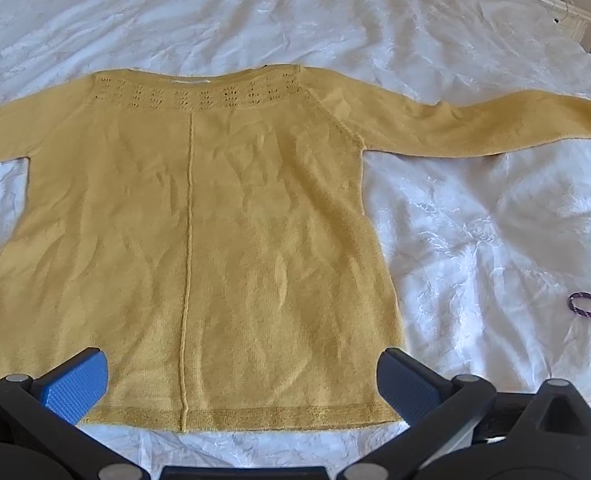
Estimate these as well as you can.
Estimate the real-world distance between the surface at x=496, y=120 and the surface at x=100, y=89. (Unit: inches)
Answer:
20.9 inches
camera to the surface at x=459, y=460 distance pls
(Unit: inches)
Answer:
2.3 inches
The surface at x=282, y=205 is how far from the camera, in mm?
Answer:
399 millimeters
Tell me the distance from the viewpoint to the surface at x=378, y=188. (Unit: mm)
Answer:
424 millimeters
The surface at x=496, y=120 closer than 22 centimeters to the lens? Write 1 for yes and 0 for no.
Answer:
0
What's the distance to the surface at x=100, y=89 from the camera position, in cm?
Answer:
48.2 centimeters
